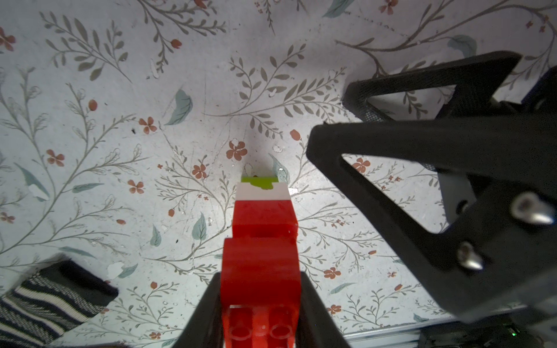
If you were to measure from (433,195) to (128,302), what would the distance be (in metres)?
0.33

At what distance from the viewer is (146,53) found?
0.394ft

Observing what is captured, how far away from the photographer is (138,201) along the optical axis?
0.17 metres

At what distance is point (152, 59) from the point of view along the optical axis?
4.78 inches

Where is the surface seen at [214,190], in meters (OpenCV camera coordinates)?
(-0.042, 0.013, 0.160)

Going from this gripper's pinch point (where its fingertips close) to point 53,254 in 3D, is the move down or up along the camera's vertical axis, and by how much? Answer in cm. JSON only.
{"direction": "down", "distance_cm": 2.5}

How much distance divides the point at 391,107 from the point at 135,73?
17.0 centimetres

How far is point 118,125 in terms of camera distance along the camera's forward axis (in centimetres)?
13.8

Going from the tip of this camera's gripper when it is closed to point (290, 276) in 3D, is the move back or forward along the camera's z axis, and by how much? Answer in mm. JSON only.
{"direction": "back", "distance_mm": 29}

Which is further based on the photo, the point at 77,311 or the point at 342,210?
the point at 77,311

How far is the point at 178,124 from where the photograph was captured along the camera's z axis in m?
0.14

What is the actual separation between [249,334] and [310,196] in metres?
0.11

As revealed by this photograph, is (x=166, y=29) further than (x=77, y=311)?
No

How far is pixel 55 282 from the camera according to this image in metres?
0.20

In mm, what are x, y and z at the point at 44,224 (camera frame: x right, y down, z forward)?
(-199, 44, 175)

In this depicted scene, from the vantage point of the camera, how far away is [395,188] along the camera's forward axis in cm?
16.1

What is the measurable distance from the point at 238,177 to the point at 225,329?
10.1 centimetres

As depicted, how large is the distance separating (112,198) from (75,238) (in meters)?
0.07

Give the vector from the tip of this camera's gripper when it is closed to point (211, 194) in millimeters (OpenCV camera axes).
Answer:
(-45, -34, 66)

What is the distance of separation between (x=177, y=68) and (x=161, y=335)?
29.6 centimetres

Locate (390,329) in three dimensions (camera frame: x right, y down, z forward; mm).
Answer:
(161, 188, 251)

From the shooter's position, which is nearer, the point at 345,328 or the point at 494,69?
the point at 494,69

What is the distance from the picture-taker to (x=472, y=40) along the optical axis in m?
0.12

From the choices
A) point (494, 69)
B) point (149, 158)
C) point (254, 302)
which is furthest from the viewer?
point (149, 158)

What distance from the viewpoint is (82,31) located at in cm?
11.5

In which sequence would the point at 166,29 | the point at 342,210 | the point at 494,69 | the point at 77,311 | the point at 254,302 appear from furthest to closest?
the point at 77,311, the point at 342,210, the point at 166,29, the point at 494,69, the point at 254,302

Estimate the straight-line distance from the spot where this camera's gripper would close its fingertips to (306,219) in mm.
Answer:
88
